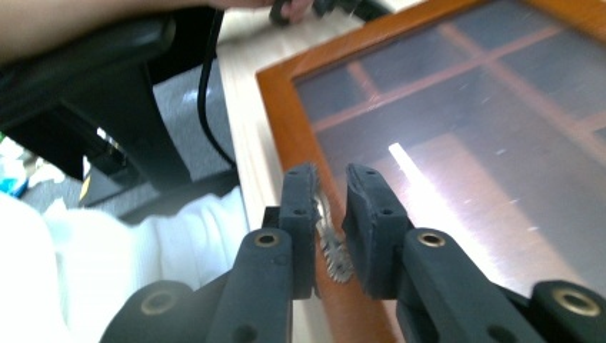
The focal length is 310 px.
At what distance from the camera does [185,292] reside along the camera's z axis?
0.197ft

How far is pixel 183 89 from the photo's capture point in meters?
1.690

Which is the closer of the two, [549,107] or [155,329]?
[155,329]

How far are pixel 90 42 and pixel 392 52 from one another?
29.9cm

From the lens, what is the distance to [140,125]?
402 millimetres

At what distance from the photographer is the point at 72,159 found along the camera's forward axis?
1.250 meters

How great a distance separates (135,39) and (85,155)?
1.265 metres

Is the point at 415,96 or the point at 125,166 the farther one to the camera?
the point at 125,166

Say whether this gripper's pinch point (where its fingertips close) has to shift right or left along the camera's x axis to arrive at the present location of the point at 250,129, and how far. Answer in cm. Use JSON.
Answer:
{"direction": "left", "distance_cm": 5.6}

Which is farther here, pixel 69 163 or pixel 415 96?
pixel 69 163

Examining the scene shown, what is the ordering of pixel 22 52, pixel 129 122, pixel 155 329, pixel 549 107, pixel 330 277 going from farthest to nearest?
pixel 129 122
pixel 22 52
pixel 549 107
pixel 330 277
pixel 155 329

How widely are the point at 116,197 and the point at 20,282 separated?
1319mm

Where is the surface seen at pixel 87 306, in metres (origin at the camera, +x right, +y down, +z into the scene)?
(-0.165, 0.104, 0.236)

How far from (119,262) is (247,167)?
0.141m

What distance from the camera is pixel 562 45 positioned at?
0.653ft

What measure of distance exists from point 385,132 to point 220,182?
30.0 centimetres

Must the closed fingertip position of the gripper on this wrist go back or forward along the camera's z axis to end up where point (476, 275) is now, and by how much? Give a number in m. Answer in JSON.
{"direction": "back", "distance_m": 0.051}

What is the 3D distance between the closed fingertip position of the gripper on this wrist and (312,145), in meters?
0.079

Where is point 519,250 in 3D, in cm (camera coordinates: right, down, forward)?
(9.6, 3.5, 13.7)

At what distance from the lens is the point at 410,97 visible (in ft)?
0.671

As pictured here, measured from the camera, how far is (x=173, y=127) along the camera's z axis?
1.505m

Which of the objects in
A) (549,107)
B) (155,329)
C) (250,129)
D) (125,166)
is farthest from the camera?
(125,166)

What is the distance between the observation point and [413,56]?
0.724 ft

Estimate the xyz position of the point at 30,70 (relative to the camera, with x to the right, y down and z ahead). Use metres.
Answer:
(-0.283, -0.105, 0.322)

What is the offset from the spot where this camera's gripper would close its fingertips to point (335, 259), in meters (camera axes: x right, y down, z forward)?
(0.004, 0.028, 0.009)

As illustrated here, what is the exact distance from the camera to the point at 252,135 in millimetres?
281

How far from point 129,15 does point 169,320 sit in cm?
35.9
